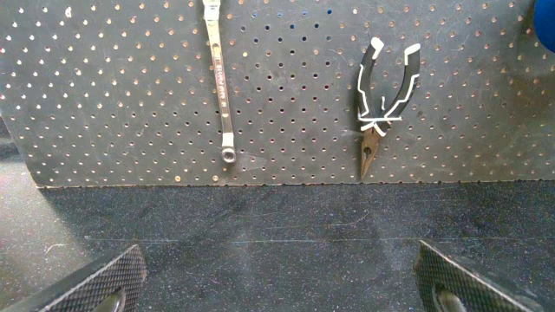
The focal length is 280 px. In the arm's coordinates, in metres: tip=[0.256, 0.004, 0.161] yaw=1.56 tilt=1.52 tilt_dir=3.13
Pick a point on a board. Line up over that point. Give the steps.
Board: pixel (114, 87)
Spot straight below the gripper: below the picture
Error right in the picture ≈ -0.203 m
Error up in the picture ≈ 0.247 m
Picture right, in the arm's axes = (cos(yaw), sin(yaw)) = (cos(1.56), sin(1.56)) = (0.011, 1.000)
Picture up, in the arm's axes = (-sin(yaw), cos(yaw)) = (-1.000, 0.011)
Move = error right * picture right + error up * picture up = -0.203 * (0.011, 1.000) + 0.247 * (-1.000, 0.011) = (-0.249, -0.200) m
Target = tip + move = (0.256, 0.004) + (-0.249, -0.200) = (0.007, -0.196) m
Length of the move = sqrt((-0.249)^2 + (-0.200)^2) = 0.319 m
Lined up to begin with (within 0.02 m)? 0.319 >= 0.02, so no
